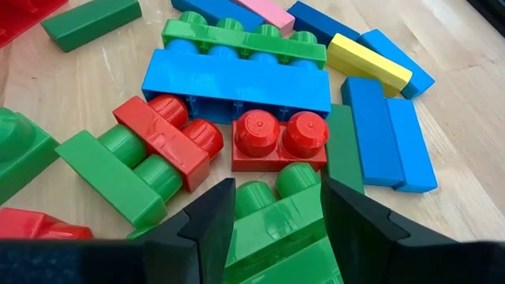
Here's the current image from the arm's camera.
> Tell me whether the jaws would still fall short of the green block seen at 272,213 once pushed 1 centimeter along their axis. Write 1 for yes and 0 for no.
1
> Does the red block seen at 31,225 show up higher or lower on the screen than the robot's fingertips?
lower
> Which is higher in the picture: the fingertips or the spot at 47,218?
the fingertips
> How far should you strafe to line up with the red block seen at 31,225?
118 millimeters to the left
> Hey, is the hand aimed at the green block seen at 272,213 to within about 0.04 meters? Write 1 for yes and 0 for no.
1
